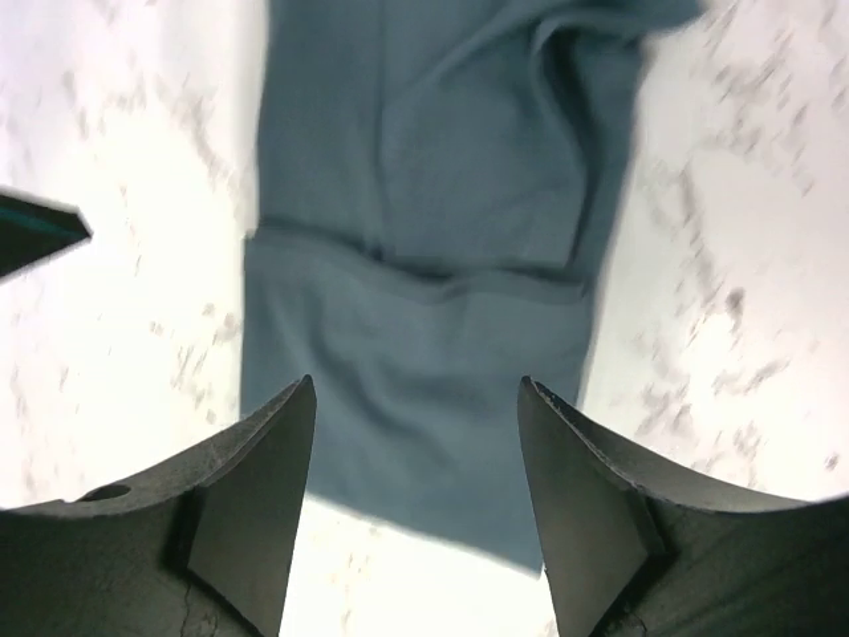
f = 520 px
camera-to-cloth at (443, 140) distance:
295 millimeters
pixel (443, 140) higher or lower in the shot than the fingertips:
higher
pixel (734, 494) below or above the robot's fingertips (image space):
below
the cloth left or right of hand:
right
